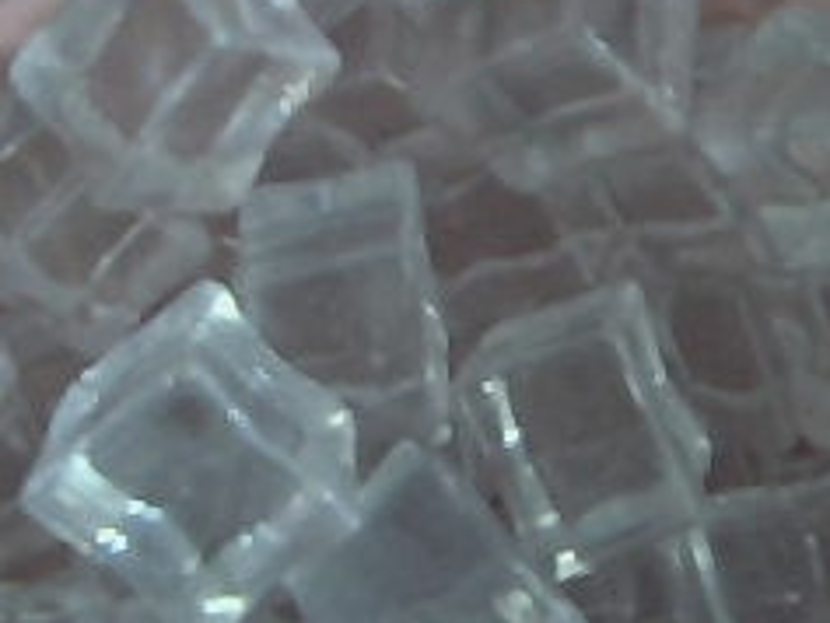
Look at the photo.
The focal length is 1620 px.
The width of the ice at column 194, row 456 is twenty-nine millimetres.
